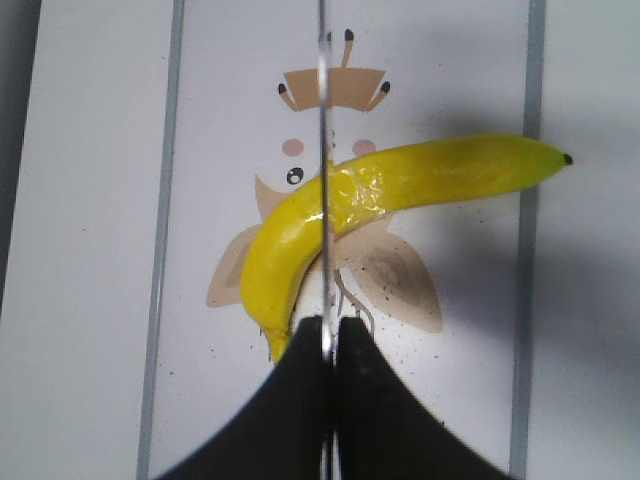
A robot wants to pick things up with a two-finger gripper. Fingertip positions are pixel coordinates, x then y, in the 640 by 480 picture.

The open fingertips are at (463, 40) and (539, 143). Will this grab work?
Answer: No

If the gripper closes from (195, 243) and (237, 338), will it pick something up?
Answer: No

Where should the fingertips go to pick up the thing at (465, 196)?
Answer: [[322, 147], [387, 244]]

